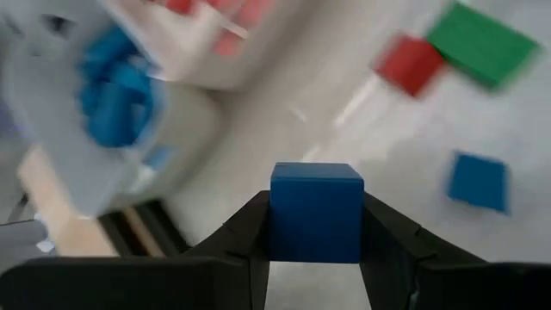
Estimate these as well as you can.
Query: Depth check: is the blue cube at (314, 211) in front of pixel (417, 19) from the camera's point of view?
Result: yes
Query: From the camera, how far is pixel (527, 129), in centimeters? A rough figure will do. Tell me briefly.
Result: From the viewpoint of this photo, pixel (527, 129) is 17 cm away.
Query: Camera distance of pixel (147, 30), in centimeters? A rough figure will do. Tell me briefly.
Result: Pixel (147, 30) lies at roughly 27 cm from the camera.
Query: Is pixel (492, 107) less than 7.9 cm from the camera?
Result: no
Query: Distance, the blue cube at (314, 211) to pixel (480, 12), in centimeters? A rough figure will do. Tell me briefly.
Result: Measured point to point, the blue cube at (314, 211) and pixel (480, 12) are 17 cm apart.
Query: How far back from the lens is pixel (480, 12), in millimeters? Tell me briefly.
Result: The distance from the camera to pixel (480, 12) is 169 mm.
